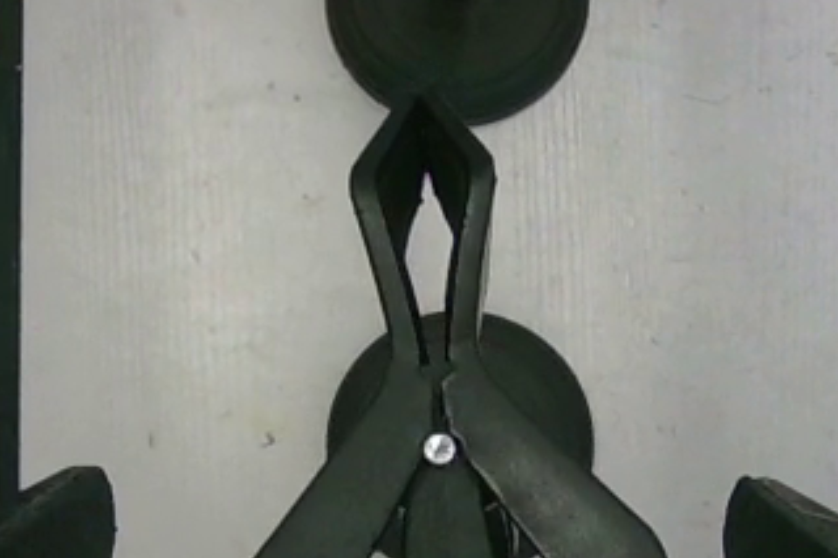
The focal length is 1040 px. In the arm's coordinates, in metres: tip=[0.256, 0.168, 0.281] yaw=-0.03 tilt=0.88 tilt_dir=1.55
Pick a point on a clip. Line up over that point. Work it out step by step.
Clip: at (443, 506)
Where the gripper would land: (417, 500)
Gap right in the picture ≈ 0.004 m
Gap up in the picture ≈ 0.001 m
Picture right, in the arm's axes = (cos(yaw), sin(yaw)) = (cos(-0.03), sin(-0.03)) = (1.000, -0.030)
Picture up, in the arm's axes = (-sin(yaw), cos(yaw)) = (0.030, 1.000)
Move = gap right · picture right + gap up · picture up = 0.004 · (1.000, -0.030) + 0.001 · (0.030, 1.000) = (0.004, 0.001) m
Goal = tip + move = (0.256, 0.168) + (0.004, 0.001) = (0.260, 0.169) m
Distance to move = √(0.004² + 0.001²) = 0.004 m
Lined up before moving (within 0.02 m)? 0.004 < 0.02, so yes
